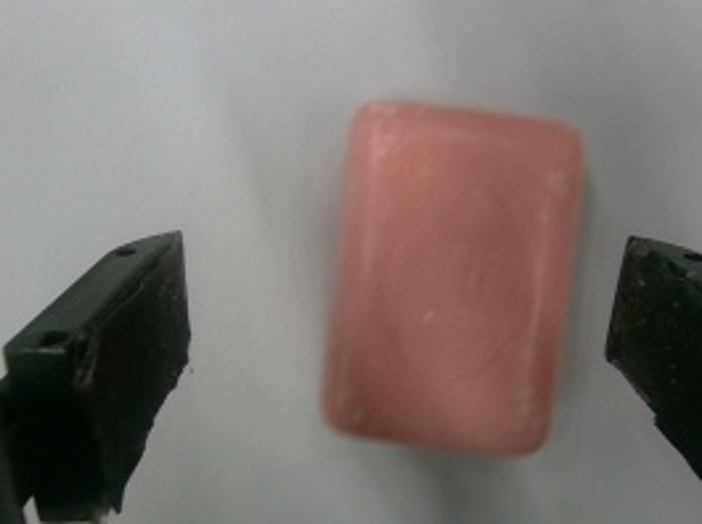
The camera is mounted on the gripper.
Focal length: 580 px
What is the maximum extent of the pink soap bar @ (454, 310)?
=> approx. 0.075 m
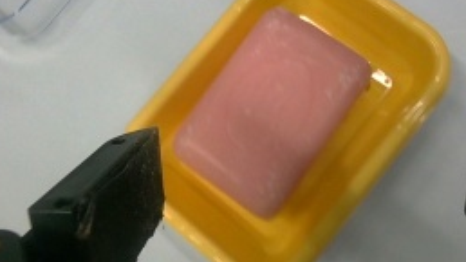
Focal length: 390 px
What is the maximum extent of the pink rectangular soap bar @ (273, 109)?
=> approx. 0.075 m
